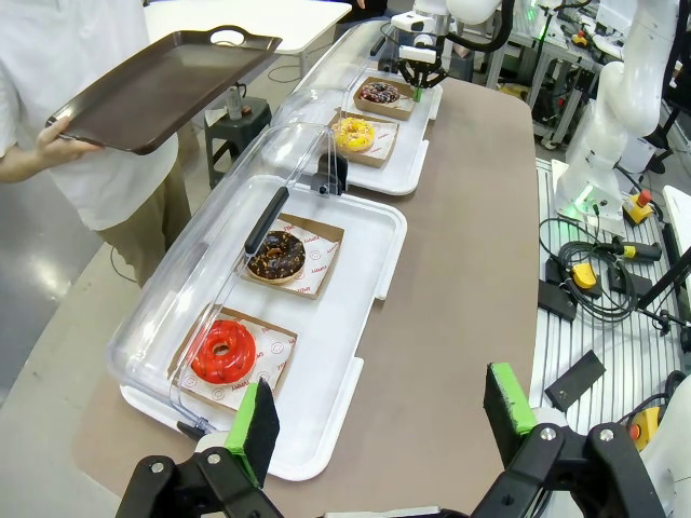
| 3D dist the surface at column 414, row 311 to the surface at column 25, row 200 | 226.1 cm. |
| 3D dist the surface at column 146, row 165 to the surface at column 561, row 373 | 95.7 cm. |
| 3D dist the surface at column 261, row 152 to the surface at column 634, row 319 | 93.6 cm. |
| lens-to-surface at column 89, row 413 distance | 47.6 cm. |
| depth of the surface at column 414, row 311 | 61.1 cm. |
